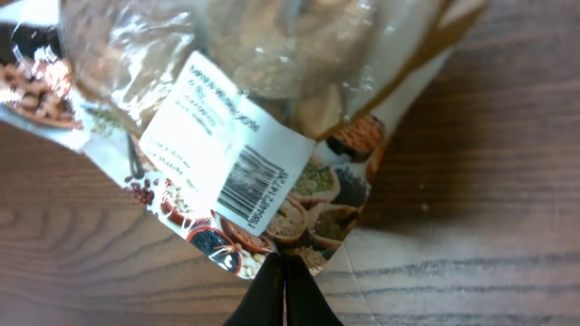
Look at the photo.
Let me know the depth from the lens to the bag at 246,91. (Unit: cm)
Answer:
7.7 cm.
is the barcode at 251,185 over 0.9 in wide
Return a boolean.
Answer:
False
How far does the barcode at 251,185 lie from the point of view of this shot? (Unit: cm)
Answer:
8.3 cm.
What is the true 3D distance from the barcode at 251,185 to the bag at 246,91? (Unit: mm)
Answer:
26 mm.
